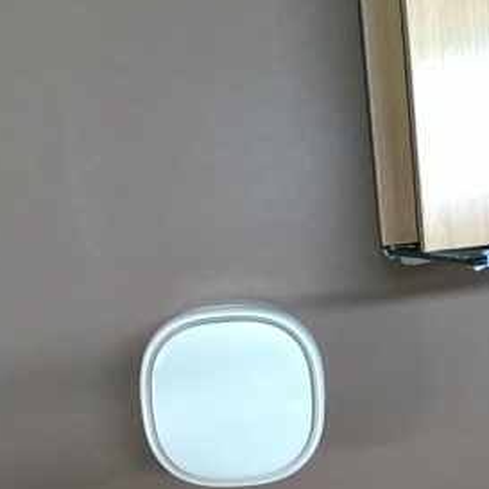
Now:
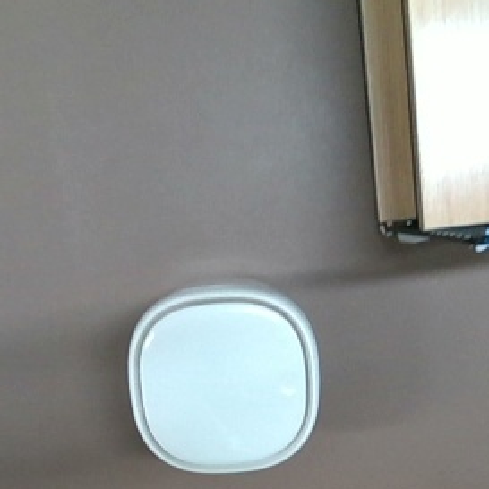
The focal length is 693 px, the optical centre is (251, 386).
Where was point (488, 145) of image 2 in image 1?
[485, 172]
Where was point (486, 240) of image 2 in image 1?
[483, 261]
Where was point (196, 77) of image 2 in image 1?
[206, 108]
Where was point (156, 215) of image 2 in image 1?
[167, 239]
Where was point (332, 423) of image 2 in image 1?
[337, 440]
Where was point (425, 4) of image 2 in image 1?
[424, 40]
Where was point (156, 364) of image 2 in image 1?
[167, 380]
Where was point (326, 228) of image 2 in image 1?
[332, 251]
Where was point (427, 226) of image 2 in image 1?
[428, 248]
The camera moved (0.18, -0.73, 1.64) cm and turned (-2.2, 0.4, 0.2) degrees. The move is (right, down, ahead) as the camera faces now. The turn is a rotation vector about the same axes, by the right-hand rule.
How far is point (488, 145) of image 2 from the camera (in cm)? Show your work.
Match in image 1: (485, 172)
Lens distortion: small
Without the rotation = (485, 172) rotated by (2.2, -0.4, -0.2) degrees = (482, 142)
Disparity in x = 482 − 488 = -6 px, too small to triangulate
Depth ≈ 41.9 cm
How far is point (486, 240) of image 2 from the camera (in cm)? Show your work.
Match in image 1: (483, 261)
Lens distortion: small
Without the rotation = (483, 261) rotated by (2.2, -0.4, -0.2) degrees = (479, 233)
Disparity in x = 479 − 486 = -7 px, too small to triangulate
Depth ≈ 34.5 cm
